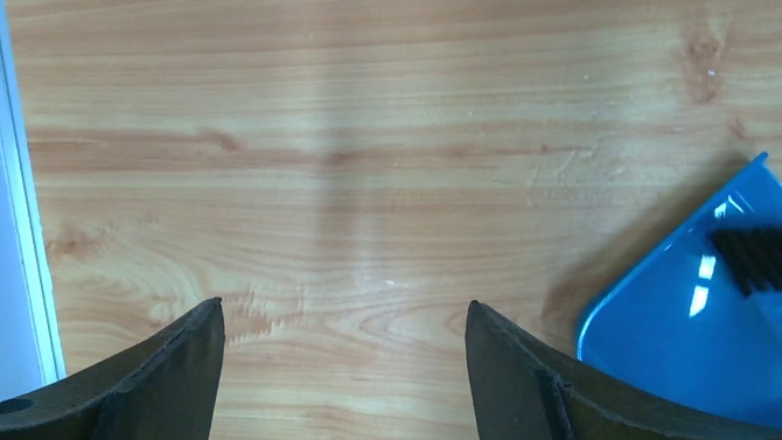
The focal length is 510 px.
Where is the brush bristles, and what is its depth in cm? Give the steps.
Position in the image: (781, 260)
Opposite edges: (773, 228), (775, 291)
Size in the image = √((775 − 773)² + (291 − 228)²) = 63 px
Real size ≈ 2.7 cm
Distance from the camera = focal length × real size ÷ size in the image = 510 × 2.7 ÷ 63 = 21.9 cm
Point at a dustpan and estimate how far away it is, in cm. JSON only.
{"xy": [686, 330], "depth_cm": 22.7}
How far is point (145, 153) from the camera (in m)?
0.26
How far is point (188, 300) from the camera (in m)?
0.27
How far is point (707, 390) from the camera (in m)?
0.23
